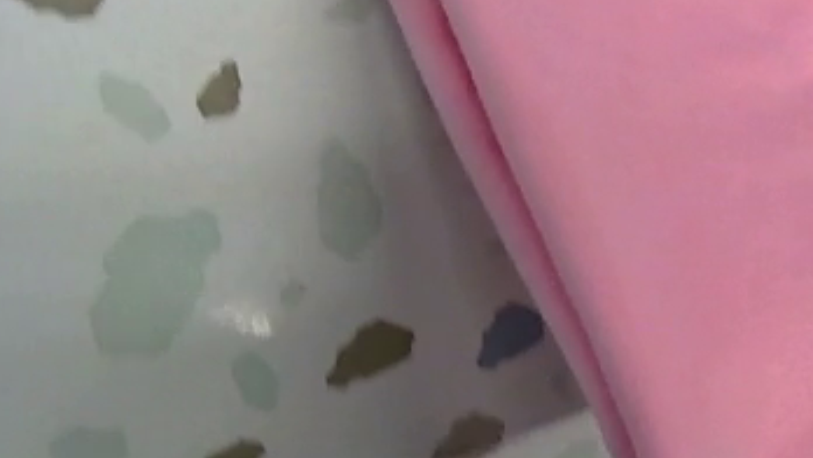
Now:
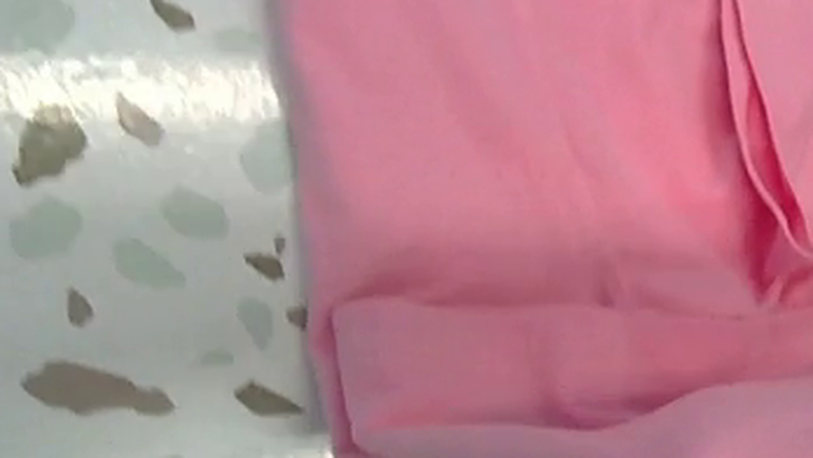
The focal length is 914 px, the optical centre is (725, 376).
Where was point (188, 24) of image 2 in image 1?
out of view
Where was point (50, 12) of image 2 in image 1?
out of view
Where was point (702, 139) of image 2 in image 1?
out of view
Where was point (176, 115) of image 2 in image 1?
out of view
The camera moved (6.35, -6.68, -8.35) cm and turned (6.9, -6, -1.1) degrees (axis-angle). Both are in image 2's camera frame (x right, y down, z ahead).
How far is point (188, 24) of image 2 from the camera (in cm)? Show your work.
In image 1: out of view, so can't triangulate
Depth ≈ 22.8 cm
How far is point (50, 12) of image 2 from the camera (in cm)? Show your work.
In image 1: out of view, so can't triangulate
Depth ≈ 21.0 cm
